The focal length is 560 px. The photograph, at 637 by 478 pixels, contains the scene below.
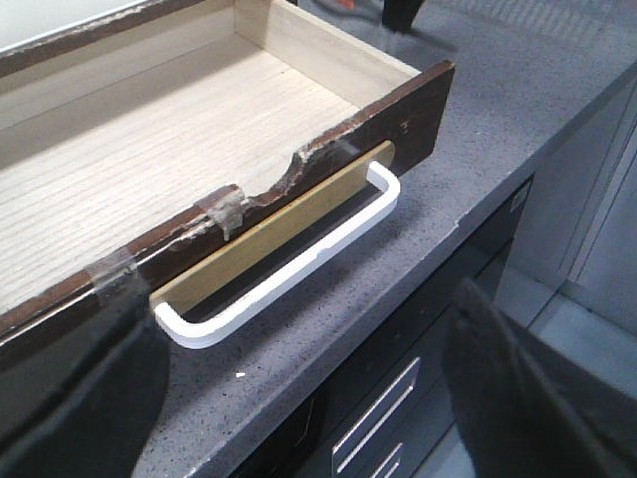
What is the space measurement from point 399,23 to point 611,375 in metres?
1.016

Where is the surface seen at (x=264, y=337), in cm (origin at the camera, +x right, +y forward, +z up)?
(-4.1, 43.2, -7.5)

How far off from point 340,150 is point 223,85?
187mm

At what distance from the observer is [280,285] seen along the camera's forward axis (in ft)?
0.942

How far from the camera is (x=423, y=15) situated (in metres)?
0.799

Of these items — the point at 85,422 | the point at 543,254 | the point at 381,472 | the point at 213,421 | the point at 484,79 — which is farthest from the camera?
the point at 543,254

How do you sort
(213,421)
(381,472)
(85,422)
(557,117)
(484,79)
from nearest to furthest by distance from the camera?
1. (85,422)
2. (213,421)
3. (557,117)
4. (484,79)
5. (381,472)

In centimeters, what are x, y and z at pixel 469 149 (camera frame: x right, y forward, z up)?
(15.8, 58.5, 9.4)

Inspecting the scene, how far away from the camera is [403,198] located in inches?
21.11

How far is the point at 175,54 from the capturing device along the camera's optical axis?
47.7 cm

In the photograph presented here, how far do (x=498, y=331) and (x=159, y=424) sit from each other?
13.51 inches

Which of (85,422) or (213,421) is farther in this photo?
(213,421)

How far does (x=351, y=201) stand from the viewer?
363mm

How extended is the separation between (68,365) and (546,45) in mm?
777

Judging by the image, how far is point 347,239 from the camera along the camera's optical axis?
313mm

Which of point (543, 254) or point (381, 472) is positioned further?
point (543, 254)

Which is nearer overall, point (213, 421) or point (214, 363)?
point (213, 421)

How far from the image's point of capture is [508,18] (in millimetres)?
782

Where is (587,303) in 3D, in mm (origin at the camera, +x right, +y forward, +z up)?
(625, 1339, -149)

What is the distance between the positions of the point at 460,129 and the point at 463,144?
26 millimetres

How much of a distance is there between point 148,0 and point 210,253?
20.0 centimetres

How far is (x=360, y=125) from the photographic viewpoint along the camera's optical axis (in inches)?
12.51

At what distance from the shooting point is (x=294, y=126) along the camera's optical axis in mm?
424
